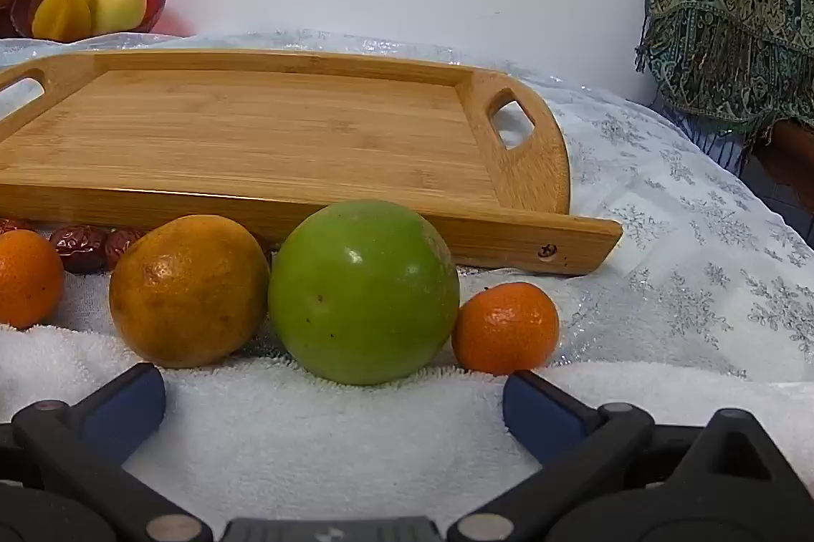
i wonder if the green fruit @ [364, 279] is wider than 4.4 in
True or false? -> false
How long would a straight line from the orange @ [507, 328] to the green fruit @ [364, 279] be? -> 1.9 in
depth from camera for the orange @ [507, 328] -> 5.9 in
Could you estimate how far the wooden tray is from the camera? -> 11.4 in
what is distance of the white terry towel to the camera -> 5.1 in
Tell me the distance between the wooden tray @ [149, 137] and the white terry towel @ [256, 438]. -> 8.3 in
